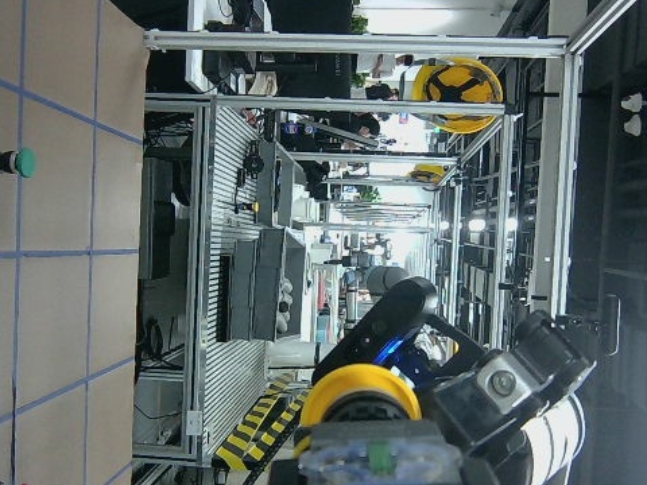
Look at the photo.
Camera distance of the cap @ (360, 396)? Somewhere near 18.2 cm.
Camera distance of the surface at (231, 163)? Somewhere near 229.5 cm.
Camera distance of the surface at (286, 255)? Somewhere near 245.1 cm.
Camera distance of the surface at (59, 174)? Somewhere near 105.3 cm.
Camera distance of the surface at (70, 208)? Somewhere near 109.3 cm.
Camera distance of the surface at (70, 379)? Somewhere near 111.0 cm.
